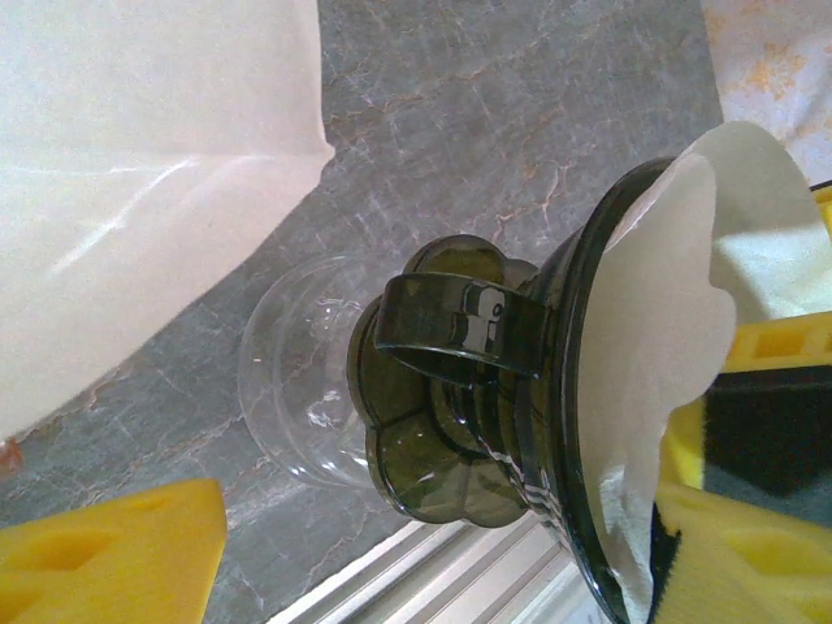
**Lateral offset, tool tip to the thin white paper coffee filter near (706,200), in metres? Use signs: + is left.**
-0.047

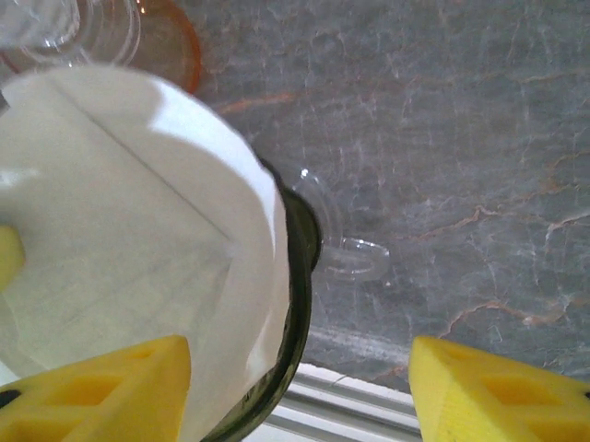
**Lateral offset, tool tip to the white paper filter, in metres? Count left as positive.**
0.055

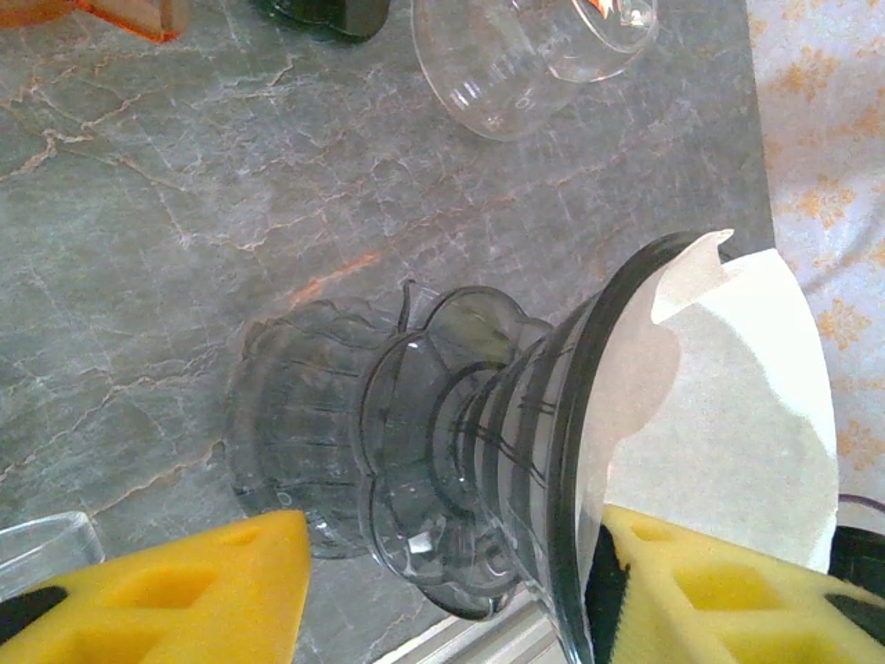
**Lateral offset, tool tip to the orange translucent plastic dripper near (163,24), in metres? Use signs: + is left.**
0.088

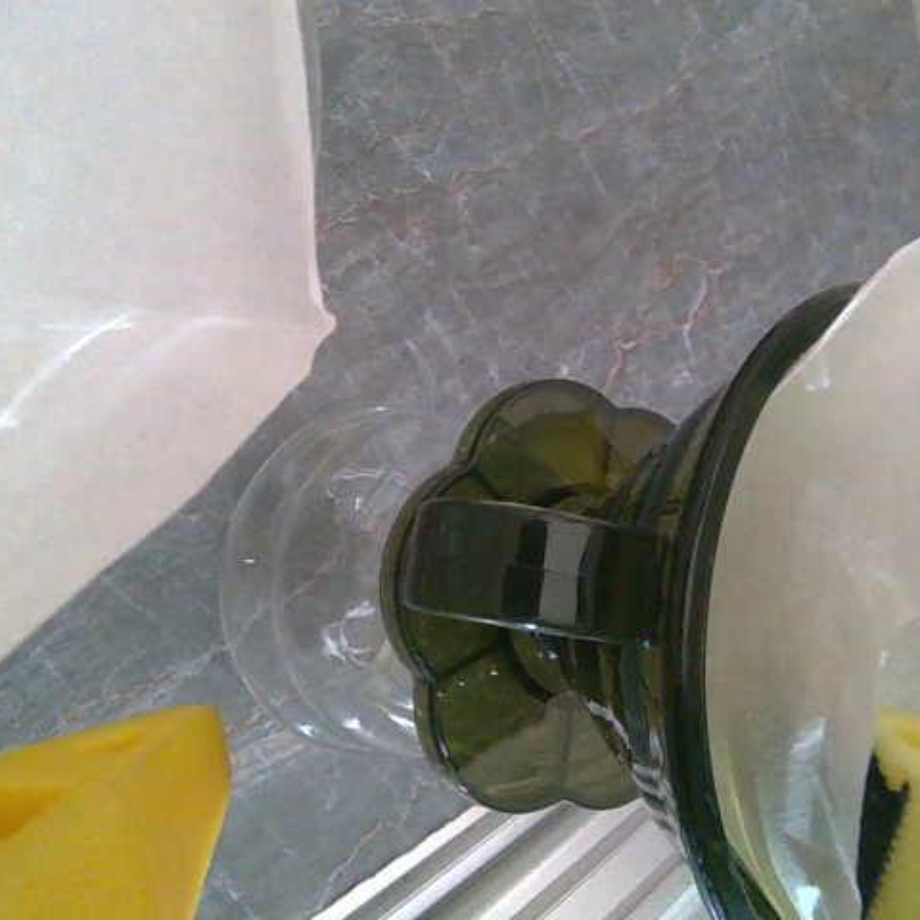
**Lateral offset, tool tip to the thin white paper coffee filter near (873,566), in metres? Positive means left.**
-0.040

